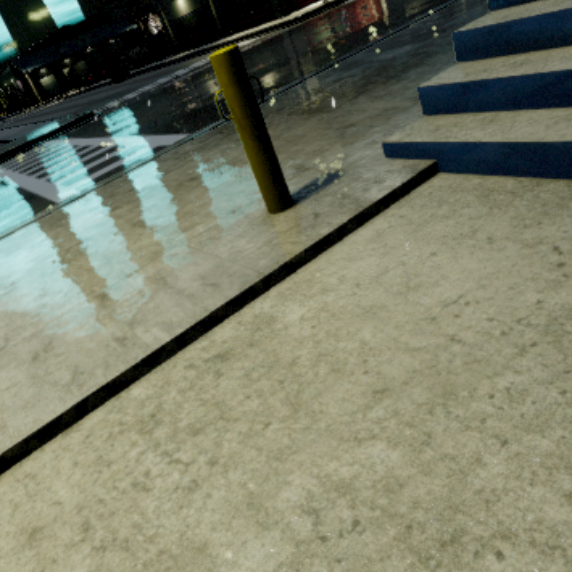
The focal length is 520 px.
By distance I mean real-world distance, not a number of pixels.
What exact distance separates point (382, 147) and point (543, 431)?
2.89 metres

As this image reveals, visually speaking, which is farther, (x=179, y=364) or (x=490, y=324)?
(x=179, y=364)

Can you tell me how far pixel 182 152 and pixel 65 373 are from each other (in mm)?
5008

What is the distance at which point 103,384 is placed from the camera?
2715mm

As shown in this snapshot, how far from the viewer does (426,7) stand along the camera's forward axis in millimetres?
13579

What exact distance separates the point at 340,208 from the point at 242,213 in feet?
3.18

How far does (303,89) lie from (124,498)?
24.1 ft

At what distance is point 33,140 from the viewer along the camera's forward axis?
2039 centimetres

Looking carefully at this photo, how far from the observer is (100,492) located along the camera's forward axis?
2.17m

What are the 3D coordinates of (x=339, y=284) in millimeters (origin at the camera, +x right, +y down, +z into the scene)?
(297, -8, 2986)

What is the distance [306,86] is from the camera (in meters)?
8.33

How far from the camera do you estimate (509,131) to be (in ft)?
11.2

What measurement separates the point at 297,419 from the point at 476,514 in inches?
31.4

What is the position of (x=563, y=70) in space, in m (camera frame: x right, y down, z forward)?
(1.70, -1.33, 3.32)

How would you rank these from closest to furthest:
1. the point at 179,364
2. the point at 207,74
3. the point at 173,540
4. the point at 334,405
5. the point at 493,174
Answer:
1. the point at 173,540
2. the point at 334,405
3. the point at 179,364
4. the point at 493,174
5. the point at 207,74

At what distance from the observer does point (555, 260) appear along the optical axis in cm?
251

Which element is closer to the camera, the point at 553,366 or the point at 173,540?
the point at 173,540

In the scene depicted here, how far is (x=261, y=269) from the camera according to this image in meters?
3.25

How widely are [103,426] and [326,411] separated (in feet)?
3.90

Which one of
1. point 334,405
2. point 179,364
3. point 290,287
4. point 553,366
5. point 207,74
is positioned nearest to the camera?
point 553,366

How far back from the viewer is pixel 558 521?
1.49m

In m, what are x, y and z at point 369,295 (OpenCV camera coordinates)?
(0.44, 0.05, 2.78)

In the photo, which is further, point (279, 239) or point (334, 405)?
point (279, 239)
